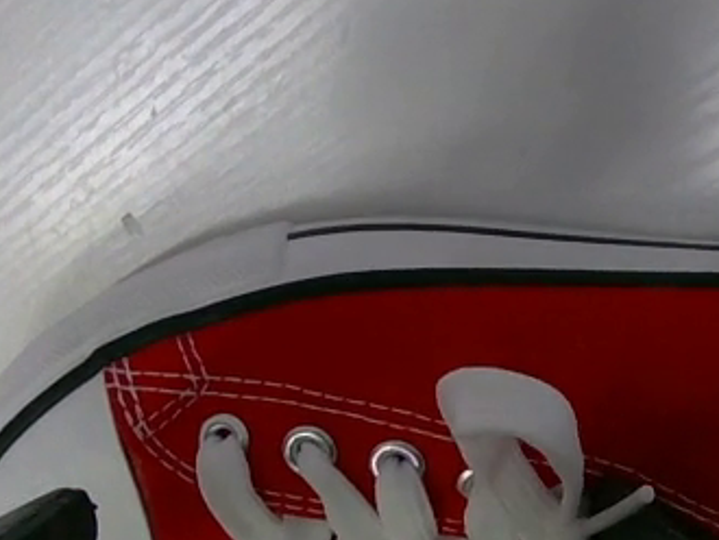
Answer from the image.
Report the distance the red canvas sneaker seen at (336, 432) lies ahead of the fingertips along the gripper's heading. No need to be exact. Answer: 8 mm
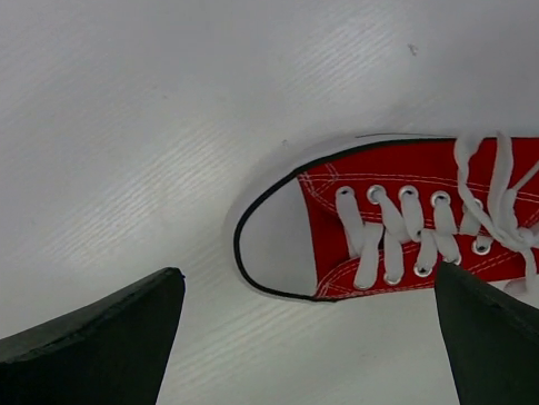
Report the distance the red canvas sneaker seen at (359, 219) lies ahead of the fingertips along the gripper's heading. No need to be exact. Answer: 62 mm
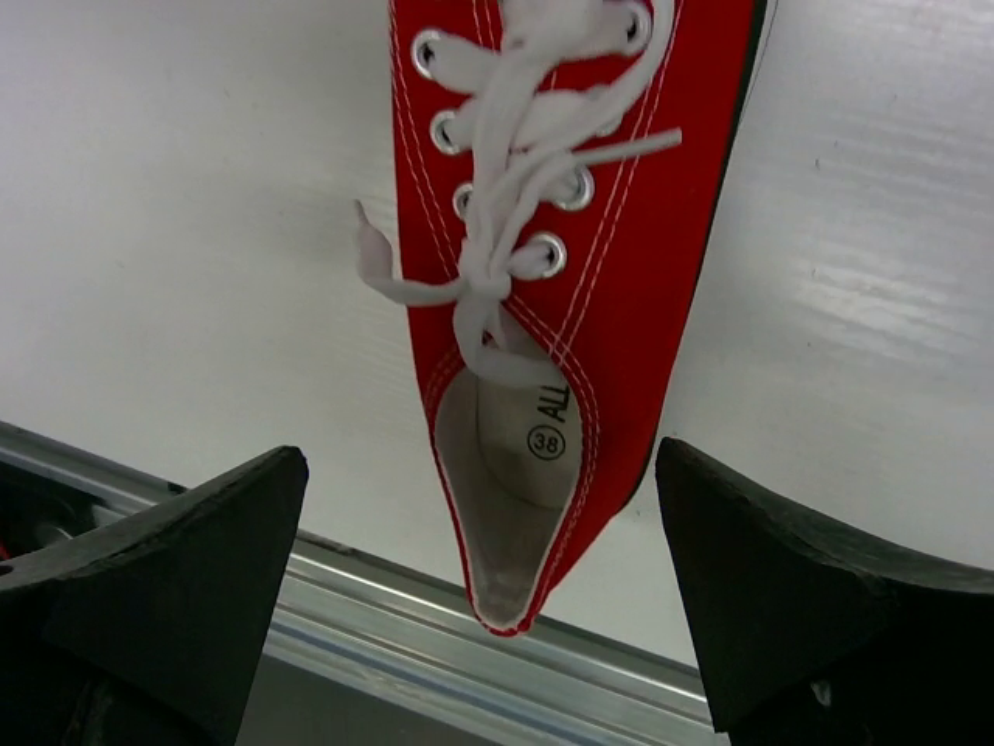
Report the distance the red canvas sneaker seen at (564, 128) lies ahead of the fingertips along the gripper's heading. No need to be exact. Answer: 35 mm
